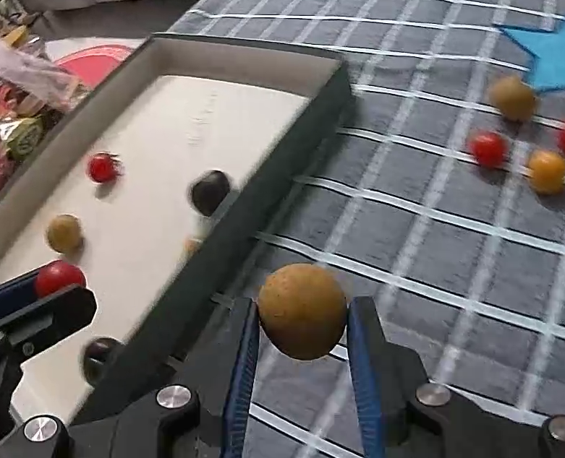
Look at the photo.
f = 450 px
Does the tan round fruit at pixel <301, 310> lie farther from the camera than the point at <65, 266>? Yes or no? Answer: no
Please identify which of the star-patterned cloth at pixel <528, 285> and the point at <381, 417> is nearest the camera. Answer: the point at <381, 417>
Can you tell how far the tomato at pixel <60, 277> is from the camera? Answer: about 16.8 centimetres
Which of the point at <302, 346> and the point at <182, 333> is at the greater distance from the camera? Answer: the point at <182, 333>
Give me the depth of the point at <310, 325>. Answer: about 11.4 centimetres
